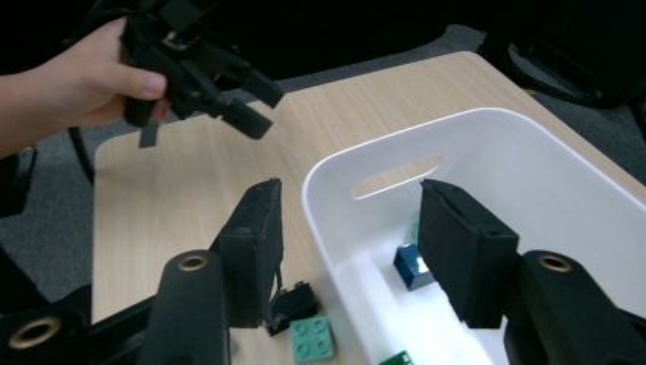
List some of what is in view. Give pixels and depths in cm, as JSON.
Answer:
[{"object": "blue block", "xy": [415, 266], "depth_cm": 28.6}]

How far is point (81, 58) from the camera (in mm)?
254

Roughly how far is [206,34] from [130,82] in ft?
0.291

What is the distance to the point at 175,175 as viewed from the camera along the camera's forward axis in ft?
1.296

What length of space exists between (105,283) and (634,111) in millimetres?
1895

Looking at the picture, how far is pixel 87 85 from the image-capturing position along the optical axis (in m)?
0.257

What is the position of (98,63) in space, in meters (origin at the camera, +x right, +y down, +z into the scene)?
(-0.171, -0.091, 0.251)

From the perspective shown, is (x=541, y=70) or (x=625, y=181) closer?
(x=625, y=181)

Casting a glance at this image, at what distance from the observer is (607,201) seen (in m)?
0.206

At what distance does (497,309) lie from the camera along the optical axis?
0.240 ft

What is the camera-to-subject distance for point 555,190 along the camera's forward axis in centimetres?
23.5

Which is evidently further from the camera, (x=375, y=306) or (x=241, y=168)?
(x=241, y=168)

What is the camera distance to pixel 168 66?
0.826ft

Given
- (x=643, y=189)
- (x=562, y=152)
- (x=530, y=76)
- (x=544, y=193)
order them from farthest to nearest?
(x=530, y=76), (x=643, y=189), (x=544, y=193), (x=562, y=152)

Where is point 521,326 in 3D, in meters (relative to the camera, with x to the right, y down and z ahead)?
(0.040, 0.029, 0.066)

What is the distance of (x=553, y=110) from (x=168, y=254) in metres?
1.620

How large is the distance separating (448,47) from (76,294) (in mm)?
1722

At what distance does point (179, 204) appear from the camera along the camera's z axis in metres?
0.370
